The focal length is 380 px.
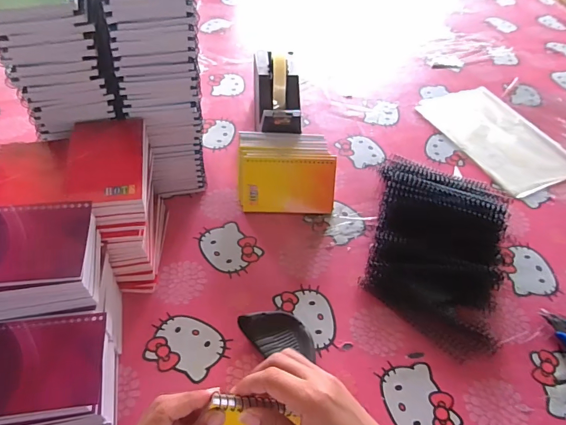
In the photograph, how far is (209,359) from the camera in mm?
428

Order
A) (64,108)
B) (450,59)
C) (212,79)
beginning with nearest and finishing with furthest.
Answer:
(64,108)
(212,79)
(450,59)

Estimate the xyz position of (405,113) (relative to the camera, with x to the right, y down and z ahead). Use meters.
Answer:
(0.227, -0.184, 0.756)

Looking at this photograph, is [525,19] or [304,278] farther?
[525,19]

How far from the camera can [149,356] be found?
423 mm

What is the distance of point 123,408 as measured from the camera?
389 millimetres

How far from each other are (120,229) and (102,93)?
0.541ft

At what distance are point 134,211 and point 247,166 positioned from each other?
0.676ft

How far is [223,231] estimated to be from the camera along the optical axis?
1.789ft

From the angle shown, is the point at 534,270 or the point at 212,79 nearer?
the point at 534,270

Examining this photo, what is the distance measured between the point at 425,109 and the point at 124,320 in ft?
2.099

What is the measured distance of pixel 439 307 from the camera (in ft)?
1.654

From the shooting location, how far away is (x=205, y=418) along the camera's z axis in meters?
0.274

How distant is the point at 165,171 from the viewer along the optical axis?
0.529 metres

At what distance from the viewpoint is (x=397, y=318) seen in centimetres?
48.3

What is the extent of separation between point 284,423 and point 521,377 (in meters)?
0.327

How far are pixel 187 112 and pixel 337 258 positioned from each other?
277 millimetres

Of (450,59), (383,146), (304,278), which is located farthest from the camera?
(450,59)

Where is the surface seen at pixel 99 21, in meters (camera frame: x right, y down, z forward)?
(-0.185, -0.189, 0.381)

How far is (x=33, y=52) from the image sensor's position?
1.248 feet

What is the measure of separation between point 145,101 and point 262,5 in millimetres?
721

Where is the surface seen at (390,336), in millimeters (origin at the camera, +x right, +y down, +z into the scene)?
(128, 151, 468)

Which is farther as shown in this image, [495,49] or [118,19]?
[495,49]
